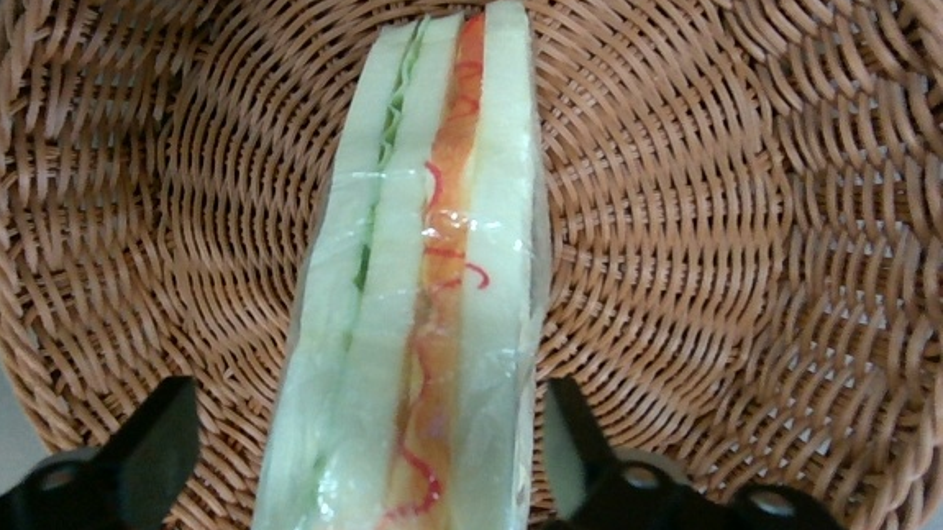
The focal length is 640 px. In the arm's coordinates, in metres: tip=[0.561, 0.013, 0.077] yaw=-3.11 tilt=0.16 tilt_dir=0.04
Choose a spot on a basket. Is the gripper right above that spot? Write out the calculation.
Basket: at (140, 115)
Where the gripper would land: (375, 391)
Gap right in the picture ≈ -0.095 m
Gap up in the picture ≈ 0.068 m
Picture right, in the arm's axes = (cos(yaw), sin(yaw)) = (cos(-3.11), sin(-3.11)) = (-1.000, -0.032)
Picture up, in the arm's axes = (-sin(yaw), cos(yaw)) = (0.032, -1.000)
Move = gap right * picture right + gap up * picture up = -0.095 * (-1.000, -0.032) + 0.068 * (0.032, -1.000) = (0.097, -0.065) m
Target = tip + move = (0.561, 0.013) + (0.097, -0.065) = (0.658, -0.052) m
Length of the move = sqrt(0.097^2 + (-0.065)^2) = 0.117 m
Lined up (within 0.02 m)? 0.117 >= 0.02, so no
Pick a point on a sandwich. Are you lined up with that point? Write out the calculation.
Sandwich: at (435, 279)
Where the gripper would land: (375, 391)
Gap right in the picture ≈ 0.018 m
Gap up in the picture ≈ 0.036 m
Picture right, in the arm's axes = (cos(yaw), sin(yaw)) = (cos(-3.11), sin(-3.11)) = (-1.000, -0.032)
Picture up, in the arm's axes = (-sin(yaw), cos(yaw)) = (0.032, -1.000)
Move = gap right * picture right + gap up * picture up = 0.018 * (-1.000, -0.032) + 0.036 * (0.032, -1.000) = (-0.017, -0.037) m
Target = tip + move = (0.561, 0.013) + (-0.017, -0.037) = (0.544, -0.024) m
Length of the move = sqrt((-0.017)^2 + (-0.037)^2) = 0.041 m
Lined up (within 0.02 m)? 0.041 >= 0.02, so no
